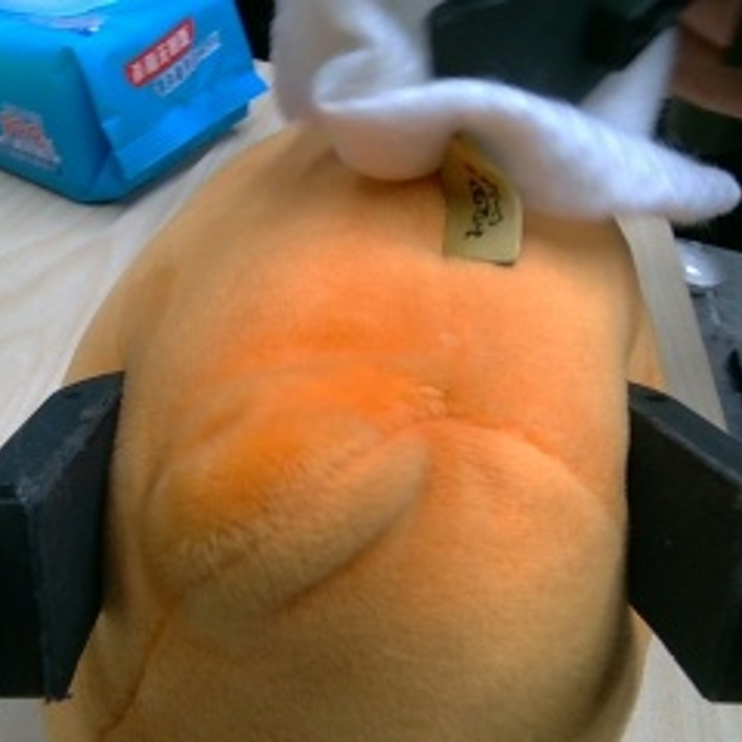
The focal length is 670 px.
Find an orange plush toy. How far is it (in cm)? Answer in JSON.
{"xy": [366, 357], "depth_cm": 6.9}
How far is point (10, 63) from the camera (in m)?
0.245
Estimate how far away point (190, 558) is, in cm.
6.6
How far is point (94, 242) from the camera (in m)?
0.259
